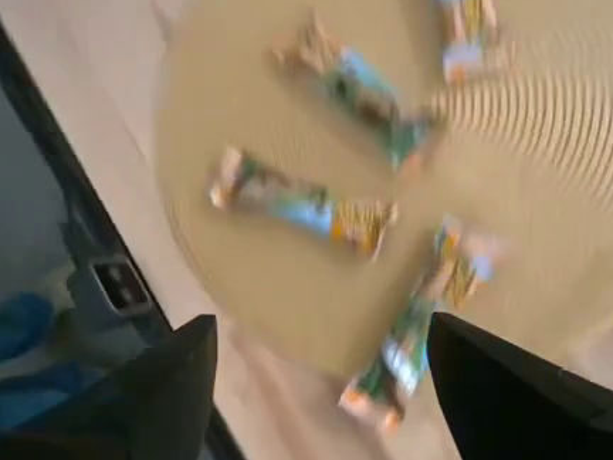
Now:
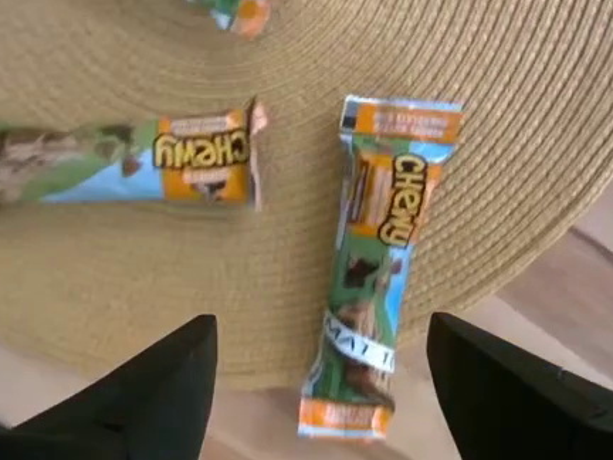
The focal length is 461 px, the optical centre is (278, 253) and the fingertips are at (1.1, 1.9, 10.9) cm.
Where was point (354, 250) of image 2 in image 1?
[417, 302]
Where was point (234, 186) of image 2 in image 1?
[365, 246]
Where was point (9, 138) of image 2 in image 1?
[268, 174]
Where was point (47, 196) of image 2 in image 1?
[272, 209]
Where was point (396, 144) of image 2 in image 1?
[460, 252]
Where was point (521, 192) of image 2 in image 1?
[532, 315]
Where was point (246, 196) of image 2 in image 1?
[369, 253]
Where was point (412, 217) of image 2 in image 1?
[456, 301]
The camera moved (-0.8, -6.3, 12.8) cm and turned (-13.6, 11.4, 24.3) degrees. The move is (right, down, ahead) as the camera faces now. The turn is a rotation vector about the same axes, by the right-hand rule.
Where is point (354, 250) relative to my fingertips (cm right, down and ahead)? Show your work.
Match in image 1: (417, 302)
Lens distortion: small
Corrected for the turn = (417, 302) rotated by (13.6, -11.4, -24.3) degrees = (310, 154)
Disparity in y = 154 - 250 = -96 px
Pixels from centre = 154 - 253 = -99 px
Depth = (focal length * move down - pixels from centre * move ahead) / disparity = (461 * (-6.3) - (-99) * 12.8) / (-96) = (-2904.3 - (-1267.2)) / (-96) = -1637.1 / (-96) = 17.1 cm
Right of the camera = (x - centre x) * depth / focal length = (354 - 278) * 17.1 / 461 = 2.8 cm
Down from the camera = (y - centre y) * depth / focal length = (250 - 253) * 17.1 / 461 = -0.1 cm
Offset = (right, down, depth) - fingertips = (2.8, -0.1, 17.1) - (1.1, 1.9, 10.9) = (1.7, -2.0, 6.2) cm
Between the fingers? no
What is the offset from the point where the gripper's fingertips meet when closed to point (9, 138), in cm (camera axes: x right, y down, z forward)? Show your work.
Match in image 1: (268, 174)
Lens distortion: small
Corrected for the turn = (268, 174) rotated by (13.6, -11.4, -24.3) degrees = (113, 86)
Disparity in x = 113 - 9 = 104 px
Pixels from centre = 113 - 278 = -165 px
Depth = (focal length * move right - pixels from centre * move ahead) / disparity = (461 * (-0.8) - (-165) * 12.8) / 104 = (-368.8 - (-2112)) / 104 = 1743.2 / 104 = 16.8 cm
Right of the camera: about -10.0 cm
Down from the camera: about -4.2 cm
Offset = (right, down, depth) - fingertips = (-10.0, -4.2, 16.8) - (1.1, 1.9, 10.9) = (-11.1, -6.1, 5.9) cm
Between the fingers? no
